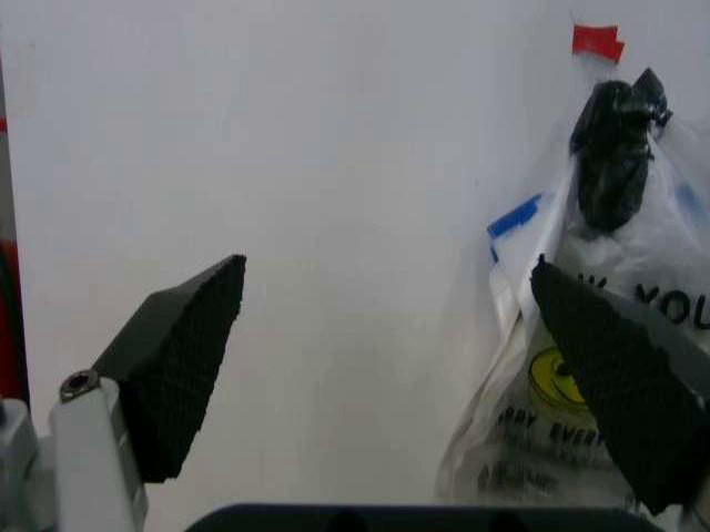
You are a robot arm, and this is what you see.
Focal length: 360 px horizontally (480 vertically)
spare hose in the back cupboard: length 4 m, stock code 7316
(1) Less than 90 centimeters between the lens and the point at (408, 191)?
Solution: yes
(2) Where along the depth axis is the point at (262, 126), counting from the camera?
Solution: roughly 47.4 centimeters
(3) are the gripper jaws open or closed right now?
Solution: Open
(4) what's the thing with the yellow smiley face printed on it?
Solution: It's a carrier bag.
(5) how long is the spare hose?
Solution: 4 m
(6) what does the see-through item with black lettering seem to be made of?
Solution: Thin plastic film
